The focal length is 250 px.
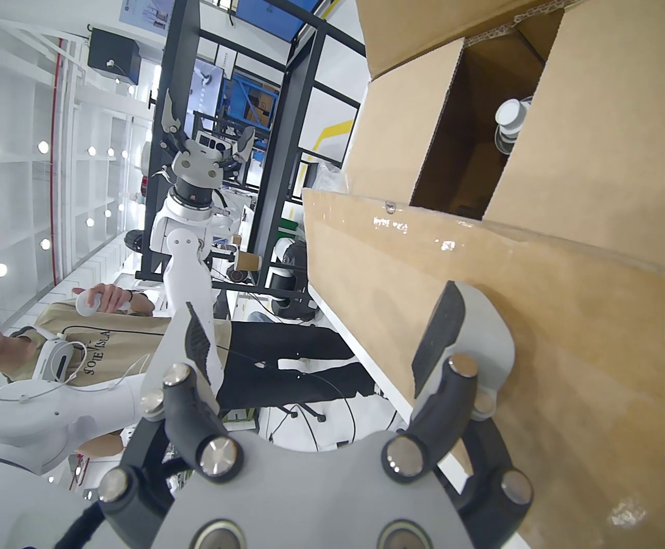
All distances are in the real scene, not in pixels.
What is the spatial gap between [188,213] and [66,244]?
5.088 m

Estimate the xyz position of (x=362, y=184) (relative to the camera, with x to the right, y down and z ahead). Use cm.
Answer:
(3.7, -9.4, 24.8)

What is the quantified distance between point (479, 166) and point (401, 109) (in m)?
0.150

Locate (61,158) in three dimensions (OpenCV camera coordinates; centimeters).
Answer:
(-380.1, -176.6, 331.7)

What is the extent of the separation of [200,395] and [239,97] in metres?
3.680

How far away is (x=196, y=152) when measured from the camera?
1.242 ft

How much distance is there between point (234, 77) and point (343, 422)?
3.635 meters

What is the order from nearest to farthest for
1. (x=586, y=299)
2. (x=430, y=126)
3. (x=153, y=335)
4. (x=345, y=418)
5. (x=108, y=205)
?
(x=586, y=299), (x=430, y=126), (x=153, y=335), (x=345, y=418), (x=108, y=205)

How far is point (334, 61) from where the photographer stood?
2.430 meters

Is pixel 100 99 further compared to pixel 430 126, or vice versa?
pixel 100 99

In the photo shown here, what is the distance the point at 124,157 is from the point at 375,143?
5871mm

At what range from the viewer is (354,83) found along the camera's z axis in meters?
2.010

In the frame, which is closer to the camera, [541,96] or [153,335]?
[541,96]

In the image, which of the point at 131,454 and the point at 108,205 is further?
the point at 108,205

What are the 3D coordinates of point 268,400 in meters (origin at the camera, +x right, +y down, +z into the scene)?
(-0.202, 0.432, 0.902)

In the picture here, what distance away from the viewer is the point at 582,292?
70mm

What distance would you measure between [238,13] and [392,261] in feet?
13.585

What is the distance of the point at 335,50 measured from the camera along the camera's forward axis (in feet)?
8.002

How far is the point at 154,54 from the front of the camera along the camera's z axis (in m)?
2.504

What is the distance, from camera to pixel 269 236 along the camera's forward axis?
0.787 m

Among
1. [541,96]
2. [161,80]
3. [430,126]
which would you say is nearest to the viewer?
[541,96]

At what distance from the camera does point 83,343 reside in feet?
2.139

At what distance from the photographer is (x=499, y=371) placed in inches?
3.09
